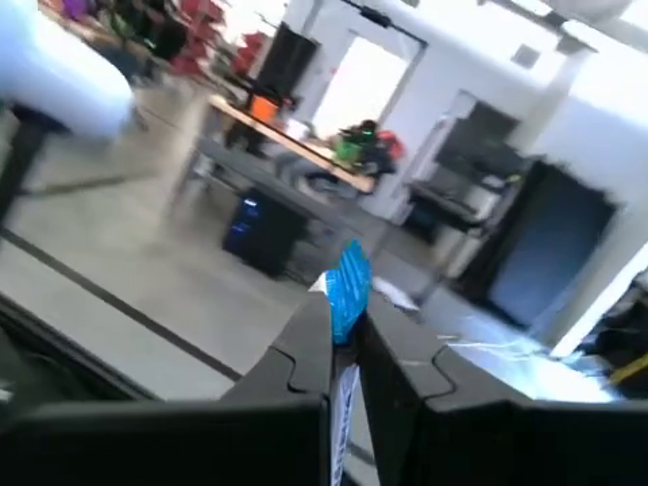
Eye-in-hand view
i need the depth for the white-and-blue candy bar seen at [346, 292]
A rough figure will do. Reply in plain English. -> Seen from the camera, the white-and-blue candy bar seen at [346, 292] lies at a depth of 0.10 meters.
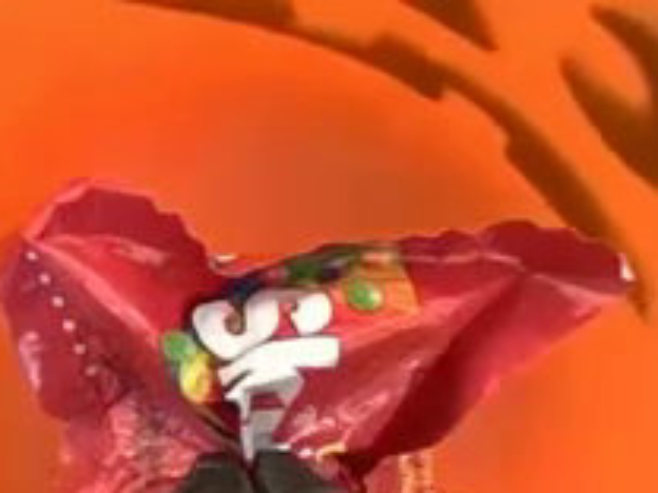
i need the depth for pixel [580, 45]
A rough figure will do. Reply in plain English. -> Seen from the camera, pixel [580, 45] lies at a depth of 0.17 meters.
